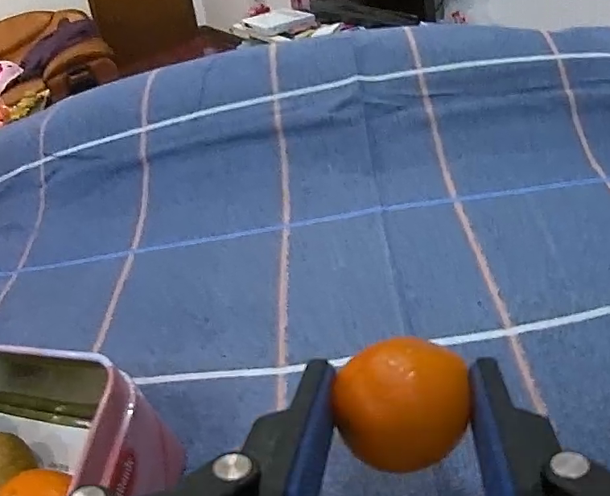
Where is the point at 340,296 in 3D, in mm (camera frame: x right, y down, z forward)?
(15, 20, 207)

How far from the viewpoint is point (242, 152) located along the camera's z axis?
0.943 feet

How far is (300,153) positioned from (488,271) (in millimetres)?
130

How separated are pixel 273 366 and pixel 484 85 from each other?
7.92 inches

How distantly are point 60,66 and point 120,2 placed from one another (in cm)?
125.5

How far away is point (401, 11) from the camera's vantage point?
1.469 metres

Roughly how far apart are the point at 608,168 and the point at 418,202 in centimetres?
11.6

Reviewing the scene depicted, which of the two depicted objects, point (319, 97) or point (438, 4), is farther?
point (438, 4)

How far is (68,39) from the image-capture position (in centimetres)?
284.3

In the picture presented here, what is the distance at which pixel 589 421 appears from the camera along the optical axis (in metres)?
0.136

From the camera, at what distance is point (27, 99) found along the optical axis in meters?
1.919

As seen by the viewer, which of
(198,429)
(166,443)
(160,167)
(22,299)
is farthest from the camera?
(160,167)

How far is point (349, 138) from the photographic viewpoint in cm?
27.5

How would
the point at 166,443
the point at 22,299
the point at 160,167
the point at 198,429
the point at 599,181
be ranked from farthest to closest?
the point at 160,167 > the point at 22,299 > the point at 599,181 > the point at 198,429 > the point at 166,443

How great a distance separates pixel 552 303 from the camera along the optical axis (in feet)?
0.588

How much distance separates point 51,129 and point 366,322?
272 mm

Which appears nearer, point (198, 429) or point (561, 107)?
point (198, 429)

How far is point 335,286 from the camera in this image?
0.699 feet

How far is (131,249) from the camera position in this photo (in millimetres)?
267

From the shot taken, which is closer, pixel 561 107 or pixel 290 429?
pixel 290 429

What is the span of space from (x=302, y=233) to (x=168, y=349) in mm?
88

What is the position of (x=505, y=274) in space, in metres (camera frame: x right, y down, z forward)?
(0.085, 0.012, 0.197)

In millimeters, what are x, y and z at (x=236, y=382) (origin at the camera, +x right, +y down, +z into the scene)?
(-27, 51, 183)
